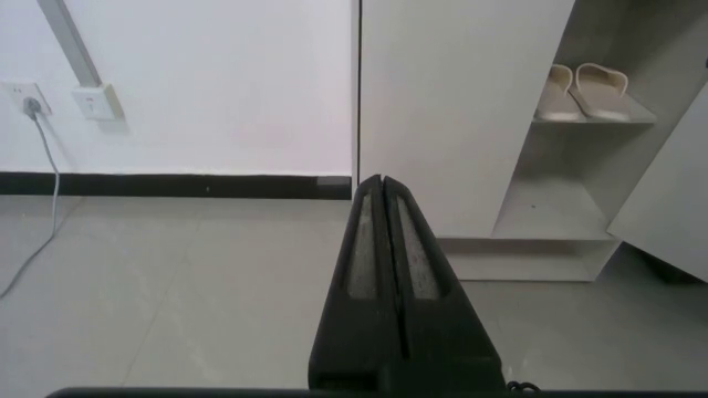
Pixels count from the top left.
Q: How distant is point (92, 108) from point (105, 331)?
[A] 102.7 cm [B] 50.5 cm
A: [B] 50.5 cm
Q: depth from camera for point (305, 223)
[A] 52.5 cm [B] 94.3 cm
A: [B] 94.3 cm
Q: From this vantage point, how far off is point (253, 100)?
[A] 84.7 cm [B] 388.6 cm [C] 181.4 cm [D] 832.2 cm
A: [A] 84.7 cm
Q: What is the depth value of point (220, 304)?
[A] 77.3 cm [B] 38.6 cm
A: [A] 77.3 cm
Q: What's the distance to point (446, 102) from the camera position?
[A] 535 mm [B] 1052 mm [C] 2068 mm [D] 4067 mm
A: [A] 535 mm
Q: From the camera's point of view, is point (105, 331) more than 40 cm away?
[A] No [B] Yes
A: [B] Yes
